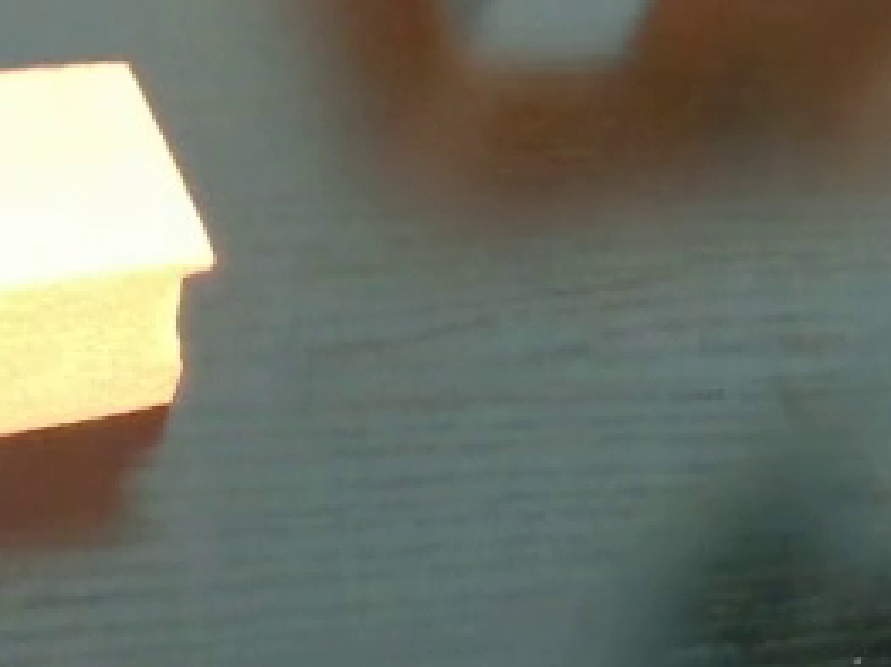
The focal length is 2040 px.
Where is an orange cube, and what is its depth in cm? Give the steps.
Pixel: (32, 238)
Opposite edges: (1, 74), (63, 424)
Size in the image = √((63 − 1)² + (424 − 74)²) = 355 px
Actual size ≈ 5.1 cm
Depth = focal length × actual size / size in the image = 2040 × 5.1 / 355 = 29.3 cm
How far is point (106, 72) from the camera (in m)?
0.300
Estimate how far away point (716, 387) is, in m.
0.360
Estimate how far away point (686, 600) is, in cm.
33.2
